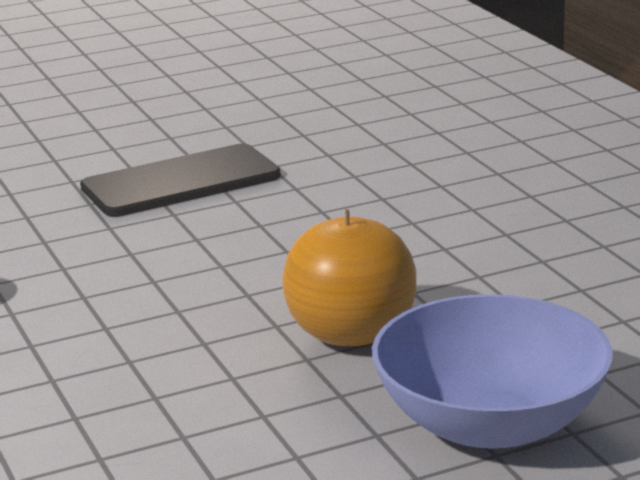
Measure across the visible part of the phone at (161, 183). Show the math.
Real size ~ 14.6 cm
Edges: (90, 199), (269, 160)
Apparent size = sqrt((269 - 90)**2 + (199 - 160)**2) = 183 px
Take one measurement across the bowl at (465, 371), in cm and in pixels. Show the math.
Real size ~ 12.5 cm
Edges: (377, 371), (607, 371)
Apparent size = 607 - 377 = 230 px
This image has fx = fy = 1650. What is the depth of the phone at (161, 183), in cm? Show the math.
Distance from the camera = focal length * real size / apparent size = 1650 * 14.6 / 183 = 131.6 cm
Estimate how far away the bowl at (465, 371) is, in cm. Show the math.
Distance from the camera = focal length * real size / apparent size = 1650 * 12.5 / 230 = 89.7 cm
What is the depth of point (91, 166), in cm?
131.3
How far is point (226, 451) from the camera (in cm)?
92.5
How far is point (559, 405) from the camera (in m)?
0.87
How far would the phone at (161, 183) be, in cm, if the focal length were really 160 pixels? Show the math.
Distance from the camera = focal length * real size / apparent size = 160 * 14.6 / 183 = 12.8 cm
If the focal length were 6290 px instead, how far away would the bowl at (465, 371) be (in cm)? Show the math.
Distance from the camera = focal length * real size / apparent size = 6290 * 12.5 / 230 = 341.8 cm
